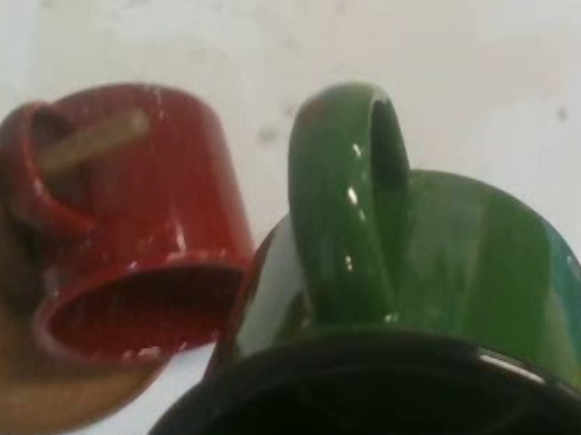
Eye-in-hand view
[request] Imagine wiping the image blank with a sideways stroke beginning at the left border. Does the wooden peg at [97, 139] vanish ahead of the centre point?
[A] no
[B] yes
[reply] [B] yes
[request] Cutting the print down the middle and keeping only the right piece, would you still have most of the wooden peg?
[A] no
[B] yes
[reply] [A] no
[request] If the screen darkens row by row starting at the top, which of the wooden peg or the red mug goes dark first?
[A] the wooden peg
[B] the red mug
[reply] [A] the wooden peg
